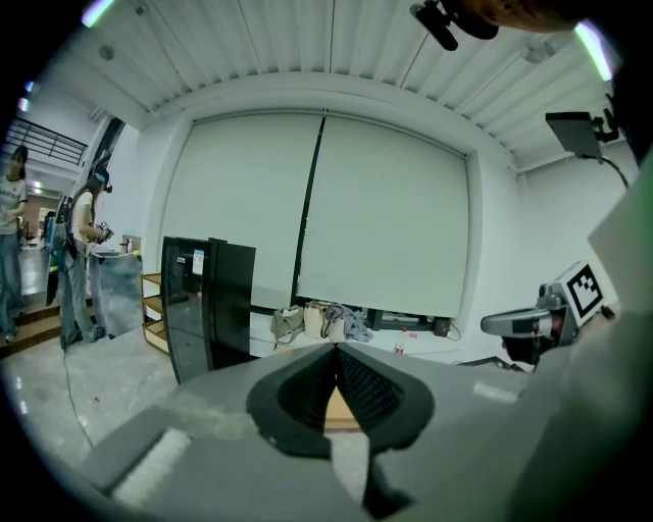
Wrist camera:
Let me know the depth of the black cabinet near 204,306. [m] roughly 0.551 m
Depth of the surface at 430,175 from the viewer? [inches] roughly 51.3 in
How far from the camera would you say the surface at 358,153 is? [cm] roughly 127.2 cm
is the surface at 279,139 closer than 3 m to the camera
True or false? true
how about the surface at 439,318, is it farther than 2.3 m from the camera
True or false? false
